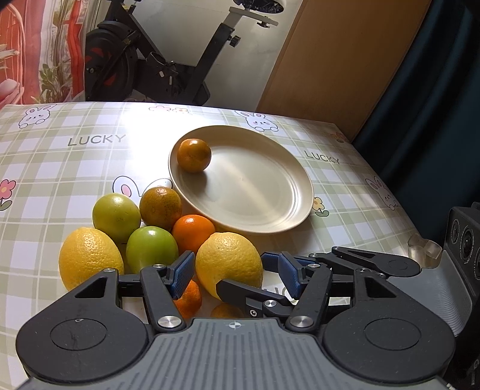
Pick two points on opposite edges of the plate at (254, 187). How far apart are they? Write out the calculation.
Physical size ≈ 18.4 cm
Opposite edges: (173, 146), (309, 213)
Size in the image = √((309 - 173)² + (213 - 146)²) = 152 px
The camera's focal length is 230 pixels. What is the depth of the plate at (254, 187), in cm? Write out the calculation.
Depth = focal length · physical size / size in the image = 230 · 18.4 / 152 = 27.8 cm
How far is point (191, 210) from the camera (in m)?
0.220
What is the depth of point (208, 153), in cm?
26.1
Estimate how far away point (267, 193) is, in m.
0.290
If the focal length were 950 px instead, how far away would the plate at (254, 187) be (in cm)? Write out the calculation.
Depth = focal length · physical size / size in the image = 950 · 18.4 / 152 = 115.0 cm
